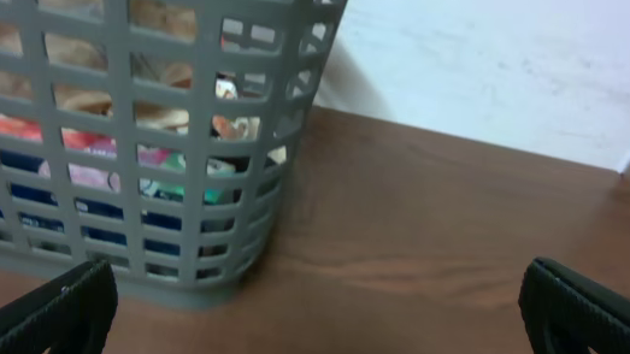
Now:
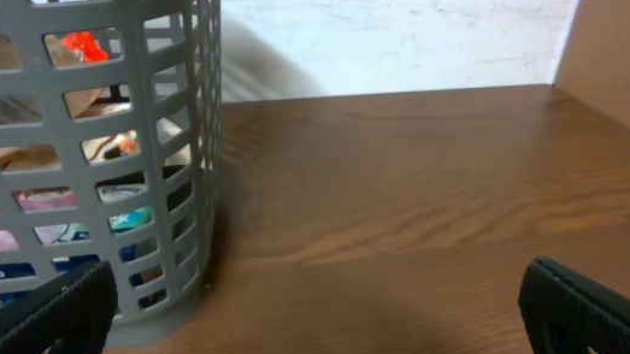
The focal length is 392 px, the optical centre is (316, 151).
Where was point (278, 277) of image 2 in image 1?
[316, 286]
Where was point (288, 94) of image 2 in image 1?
[356, 110]
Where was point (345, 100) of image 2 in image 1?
[408, 130]
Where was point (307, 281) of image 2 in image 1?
[343, 298]
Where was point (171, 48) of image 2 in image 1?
[315, 55]
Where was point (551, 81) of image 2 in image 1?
[621, 170]
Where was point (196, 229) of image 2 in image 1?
[266, 220]
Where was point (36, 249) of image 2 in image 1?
[134, 198]
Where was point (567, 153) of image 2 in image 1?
[625, 250]
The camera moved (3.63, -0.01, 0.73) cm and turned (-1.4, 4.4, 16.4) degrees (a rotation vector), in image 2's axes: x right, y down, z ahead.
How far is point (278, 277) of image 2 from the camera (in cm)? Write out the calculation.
In image 1: (316, 286)
Lens distortion: small
With the camera's turn undone = (316, 286) rotated by (1.4, -4.4, -16.4) degrees = (323, 274)
Disparity in x = 323 - 278 = 45 px
Pixels from centre = 323 - 316 = 7 px
Depth = (focal length * move right - pixels from centre * move ahead) / disparity = (392 * 3.63 - 7 * 0.73) / 45 = (1422.96 - 5.11) / 45 = 1417.85 / 45 = 31.5 cm
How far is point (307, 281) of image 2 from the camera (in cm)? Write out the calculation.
In image 1: (343, 298)
Lens distortion: small
With the camera's turn undone = (343, 298) rotated by (1.4, -4.4, -16.4) degrees = (352, 277)
Disparity in x = 352 - 307 = 45 px
Pixels from centre = 352 - 316 = 36 px
Depth = (focal length * move right - pixels from centre * move ahead) / disparity = (392 * 3.63 - 36 * 0.73) / 45 = (1422.96 - 26.28) / 45 = 1396.68 / 45 = 31.0 cm
